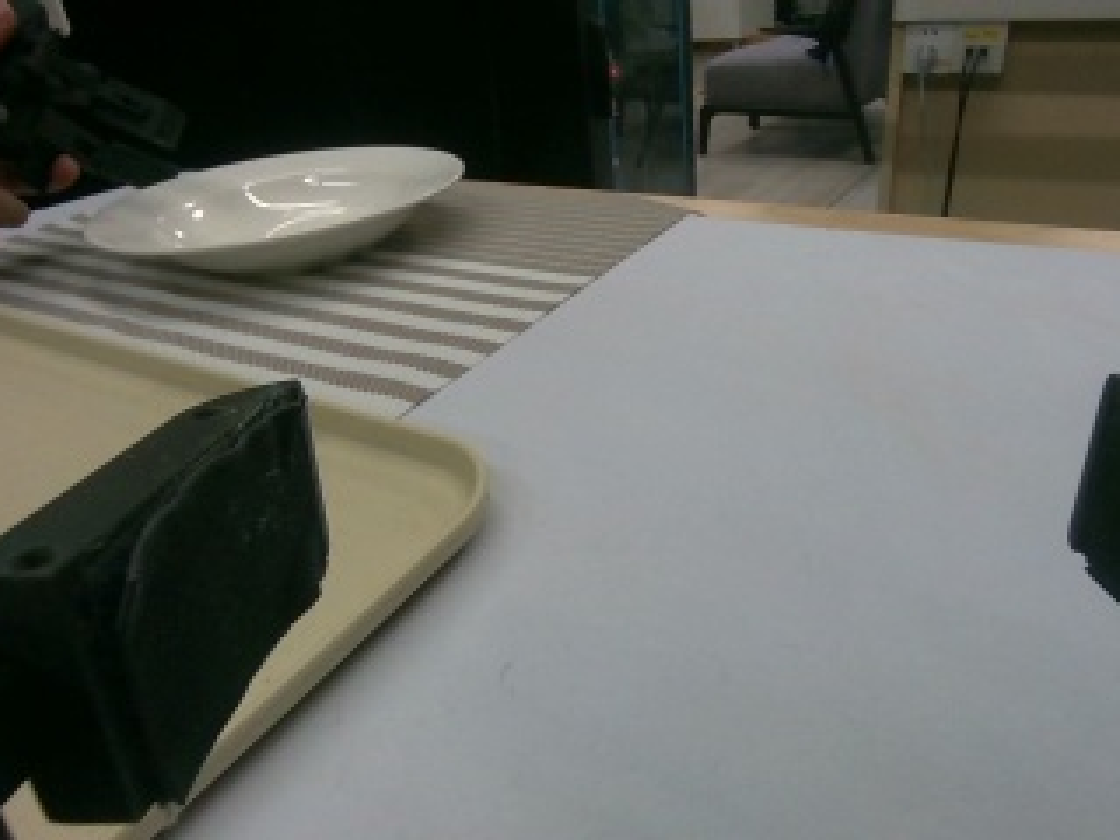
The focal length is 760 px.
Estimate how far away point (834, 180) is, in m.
3.070
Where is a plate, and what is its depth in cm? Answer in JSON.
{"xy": [278, 201], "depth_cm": 51.6}
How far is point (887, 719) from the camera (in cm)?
16.4
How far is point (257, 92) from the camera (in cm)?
109.7
